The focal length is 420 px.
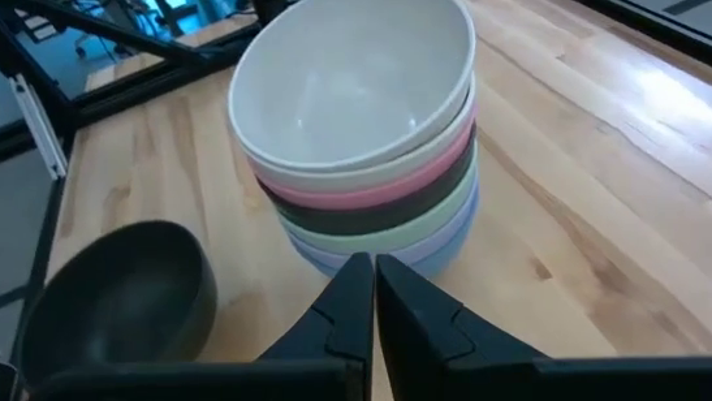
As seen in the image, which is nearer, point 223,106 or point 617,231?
point 617,231

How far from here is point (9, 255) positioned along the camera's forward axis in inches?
19.08

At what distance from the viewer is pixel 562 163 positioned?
0.395 m

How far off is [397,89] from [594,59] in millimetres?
318

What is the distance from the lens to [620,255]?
32.6 centimetres

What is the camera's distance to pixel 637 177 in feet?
1.204

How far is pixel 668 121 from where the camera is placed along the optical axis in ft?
1.309

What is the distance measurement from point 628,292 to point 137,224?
39.0 centimetres

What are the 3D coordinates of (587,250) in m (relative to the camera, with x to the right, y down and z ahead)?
(0.181, 0.039, 0.334)

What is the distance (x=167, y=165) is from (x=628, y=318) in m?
0.504

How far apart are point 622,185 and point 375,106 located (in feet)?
0.761

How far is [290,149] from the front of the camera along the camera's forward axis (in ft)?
0.911

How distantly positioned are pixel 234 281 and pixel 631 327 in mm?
315

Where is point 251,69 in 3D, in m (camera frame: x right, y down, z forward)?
(-0.066, -0.082, 0.263)

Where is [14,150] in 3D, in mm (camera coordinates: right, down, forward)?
(-539, -79, 642)

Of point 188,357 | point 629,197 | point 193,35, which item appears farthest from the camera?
point 193,35

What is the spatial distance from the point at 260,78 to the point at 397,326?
0.727ft

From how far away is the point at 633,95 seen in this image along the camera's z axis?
43.0 cm

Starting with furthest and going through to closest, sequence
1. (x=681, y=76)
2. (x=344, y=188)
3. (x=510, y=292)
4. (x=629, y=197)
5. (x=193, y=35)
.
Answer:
(x=193, y=35), (x=681, y=76), (x=629, y=197), (x=510, y=292), (x=344, y=188)

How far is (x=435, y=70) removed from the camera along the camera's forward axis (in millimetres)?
269

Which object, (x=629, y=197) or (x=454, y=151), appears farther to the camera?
(x=629, y=197)

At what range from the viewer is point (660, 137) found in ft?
1.276

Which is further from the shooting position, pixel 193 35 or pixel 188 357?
pixel 193 35
